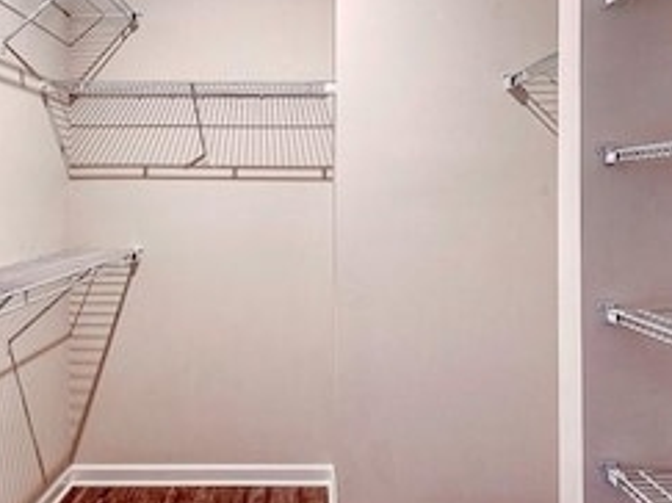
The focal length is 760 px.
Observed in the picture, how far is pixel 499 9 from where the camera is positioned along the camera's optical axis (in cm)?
237

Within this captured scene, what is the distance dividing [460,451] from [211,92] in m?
1.51

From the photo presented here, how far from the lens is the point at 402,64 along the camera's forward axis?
93.5 inches

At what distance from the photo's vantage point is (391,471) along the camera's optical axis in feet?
8.19

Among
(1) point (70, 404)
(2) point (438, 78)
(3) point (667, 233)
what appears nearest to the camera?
(3) point (667, 233)

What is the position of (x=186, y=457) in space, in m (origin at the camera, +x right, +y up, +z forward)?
(-0.56, -0.75, 2.91)

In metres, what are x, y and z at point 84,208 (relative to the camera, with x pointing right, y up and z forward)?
(-0.94, 0.17, 2.80)

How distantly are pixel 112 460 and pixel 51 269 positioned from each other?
3.60 ft

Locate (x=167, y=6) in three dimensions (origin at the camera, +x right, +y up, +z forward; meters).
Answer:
(-0.64, 0.93, 2.76)

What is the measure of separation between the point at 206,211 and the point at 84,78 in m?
0.68

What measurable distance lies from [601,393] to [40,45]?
6.58 ft

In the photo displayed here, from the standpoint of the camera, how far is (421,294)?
2.45 m

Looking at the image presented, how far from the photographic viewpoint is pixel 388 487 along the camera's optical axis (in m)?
2.50

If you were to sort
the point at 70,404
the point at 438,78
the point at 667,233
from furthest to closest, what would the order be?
the point at 70,404, the point at 438,78, the point at 667,233

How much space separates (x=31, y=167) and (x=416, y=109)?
125 centimetres

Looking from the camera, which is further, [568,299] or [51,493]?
[51,493]

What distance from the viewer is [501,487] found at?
8.25 feet

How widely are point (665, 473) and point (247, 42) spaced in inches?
78.6

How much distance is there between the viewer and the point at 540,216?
2.44 meters

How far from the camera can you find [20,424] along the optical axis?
7.80ft

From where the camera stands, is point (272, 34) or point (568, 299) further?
point (272, 34)

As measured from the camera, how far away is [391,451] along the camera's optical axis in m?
2.49
